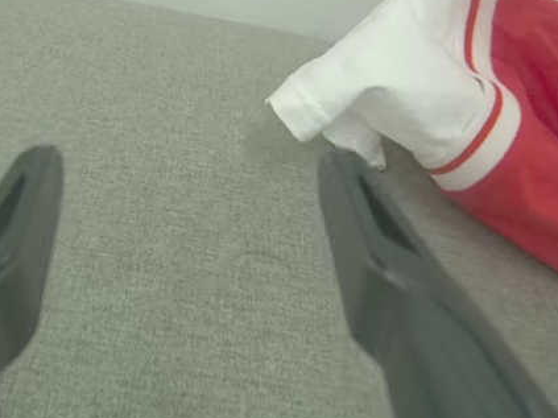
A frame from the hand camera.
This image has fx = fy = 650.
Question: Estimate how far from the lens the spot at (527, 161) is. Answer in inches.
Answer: Somewhere near 10.7 in.

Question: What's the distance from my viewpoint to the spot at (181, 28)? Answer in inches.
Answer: 16.0 in or so.

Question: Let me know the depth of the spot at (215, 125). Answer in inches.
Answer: 12.2 in from the camera.

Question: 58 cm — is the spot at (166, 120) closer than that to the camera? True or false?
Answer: True.

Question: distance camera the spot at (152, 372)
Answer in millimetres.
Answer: 205 mm.

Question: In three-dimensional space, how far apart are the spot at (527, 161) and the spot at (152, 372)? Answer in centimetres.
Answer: Close to 16.8 cm.

